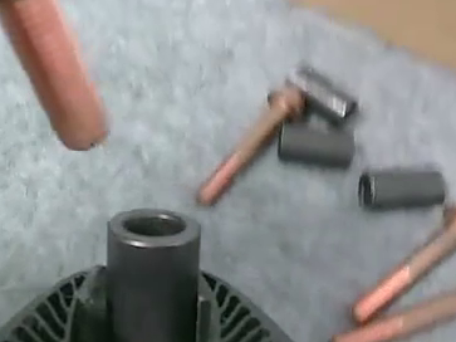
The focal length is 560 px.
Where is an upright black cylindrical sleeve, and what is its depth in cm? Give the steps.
Pixel: (152, 306)
Opposite edges: (107, 304), (196, 304)
Size in pixels = 196 - 107 = 89 px
Real size ≈ 1.9 cm
Distance from the camera = focal length · real size / size in pixels = 560 · 1.9 / 89 = 12.0 cm
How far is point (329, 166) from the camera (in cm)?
27.4
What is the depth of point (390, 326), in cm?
23.2
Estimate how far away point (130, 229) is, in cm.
13.0
